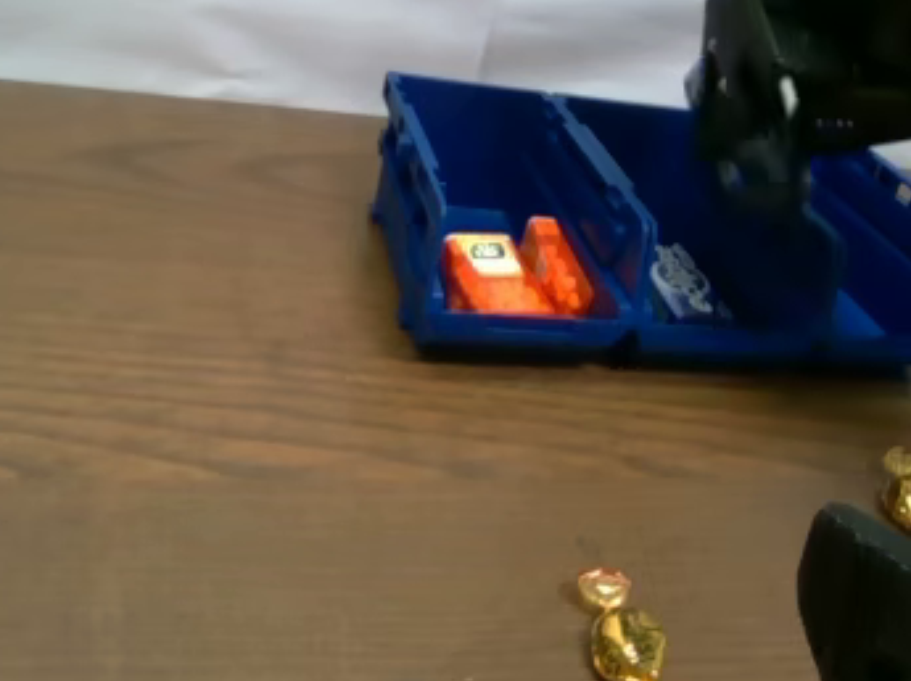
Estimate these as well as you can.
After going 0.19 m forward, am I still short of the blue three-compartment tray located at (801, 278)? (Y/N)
Y.
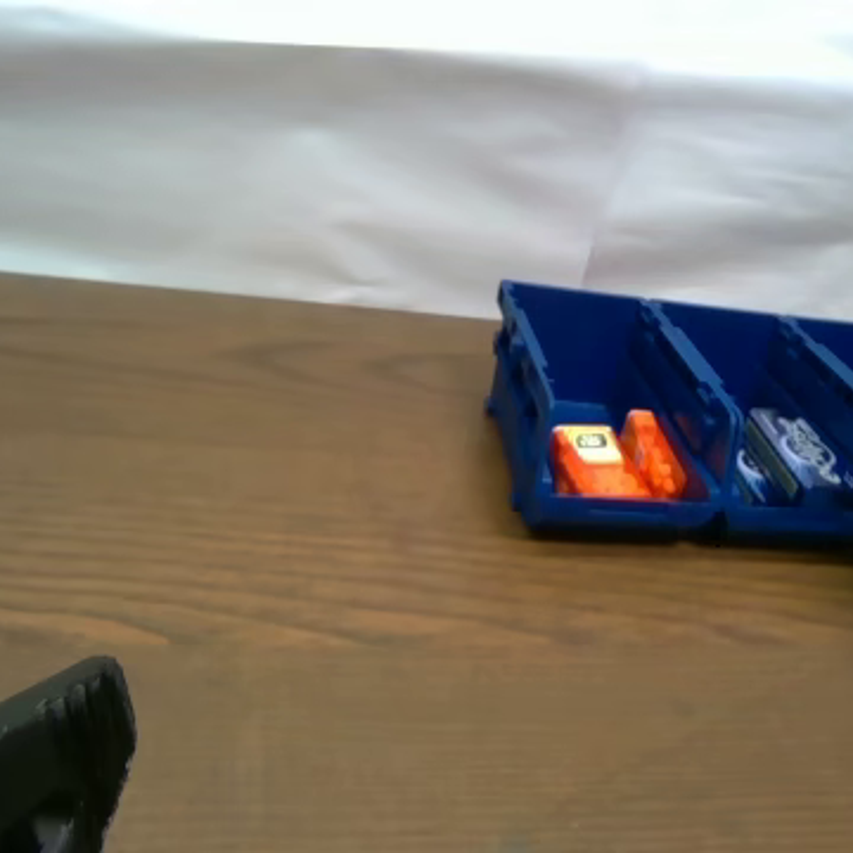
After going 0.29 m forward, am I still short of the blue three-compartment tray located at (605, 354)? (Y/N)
Y.
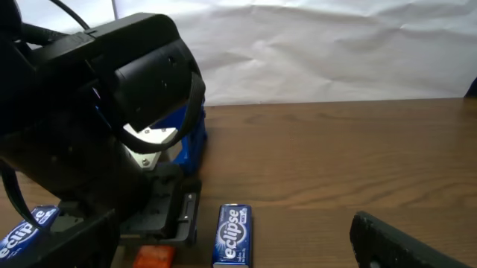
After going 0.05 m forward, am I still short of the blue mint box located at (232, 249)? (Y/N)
Y.
